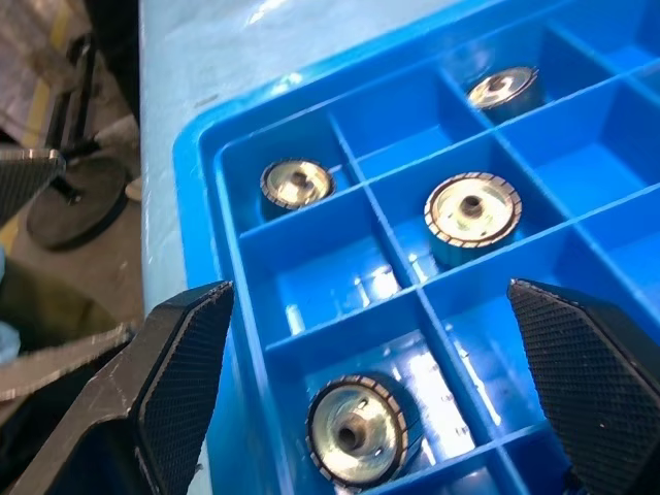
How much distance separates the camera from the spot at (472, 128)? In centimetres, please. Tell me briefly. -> The depth is 18.0 cm.
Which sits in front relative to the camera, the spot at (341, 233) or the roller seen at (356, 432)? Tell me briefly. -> The roller seen at (356, 432).
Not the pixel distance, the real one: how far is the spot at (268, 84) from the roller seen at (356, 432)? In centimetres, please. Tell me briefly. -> Straight line: 15.1 cm.
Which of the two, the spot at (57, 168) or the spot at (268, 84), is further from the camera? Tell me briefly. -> The spot at (268, 84) sits farther back.
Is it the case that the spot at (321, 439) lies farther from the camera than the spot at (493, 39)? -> Nope
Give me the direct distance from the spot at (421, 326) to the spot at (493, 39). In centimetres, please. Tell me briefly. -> About 13.8 cm, straight-line.
